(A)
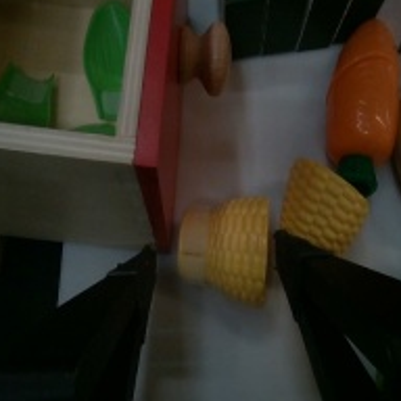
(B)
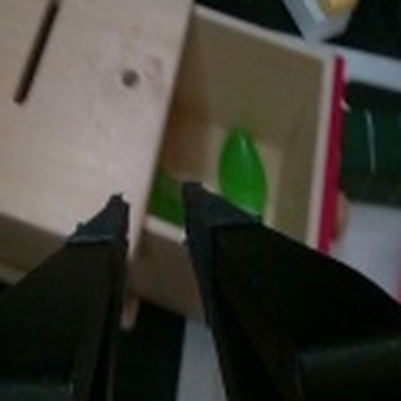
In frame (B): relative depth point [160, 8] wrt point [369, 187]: -73 mm.
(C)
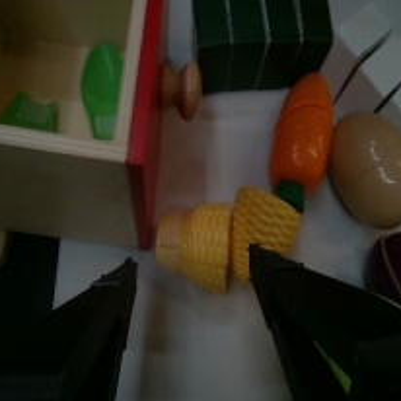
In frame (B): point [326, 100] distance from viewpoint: 292 mm.
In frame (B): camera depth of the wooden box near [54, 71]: 255 mm.
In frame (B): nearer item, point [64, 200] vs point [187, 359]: Point [64, 200].
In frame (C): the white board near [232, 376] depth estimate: 165 mm.
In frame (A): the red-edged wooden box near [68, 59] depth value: 185 mm.
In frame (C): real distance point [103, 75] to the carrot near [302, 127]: 122 mm.
